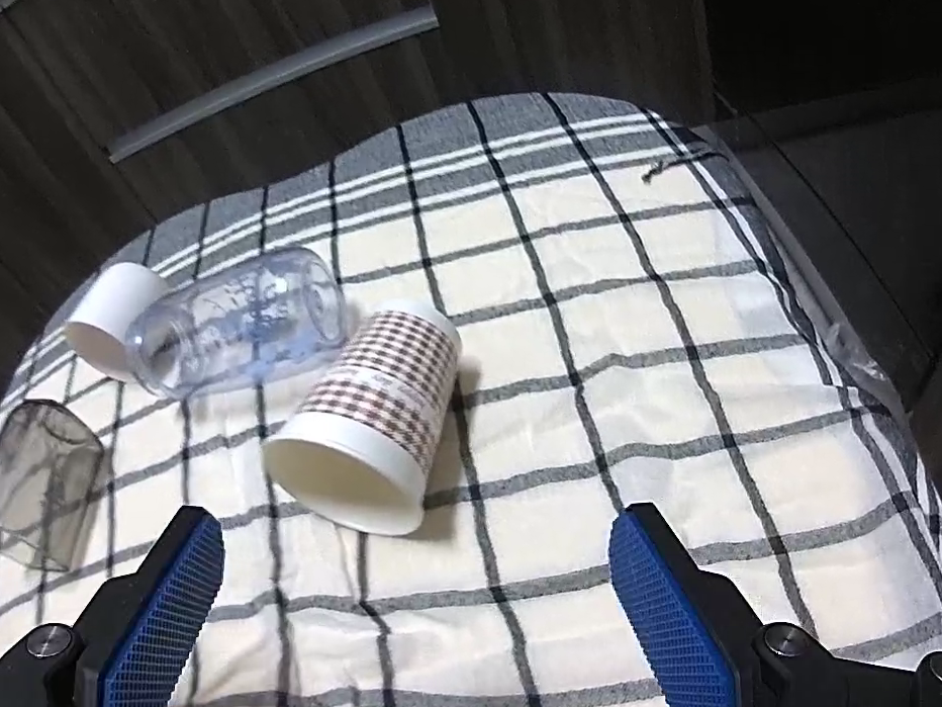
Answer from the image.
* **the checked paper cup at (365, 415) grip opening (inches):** 2
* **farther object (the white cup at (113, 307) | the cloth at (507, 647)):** white cup
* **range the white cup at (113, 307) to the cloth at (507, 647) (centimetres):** 31
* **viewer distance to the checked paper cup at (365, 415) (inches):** 10
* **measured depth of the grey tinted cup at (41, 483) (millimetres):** 310
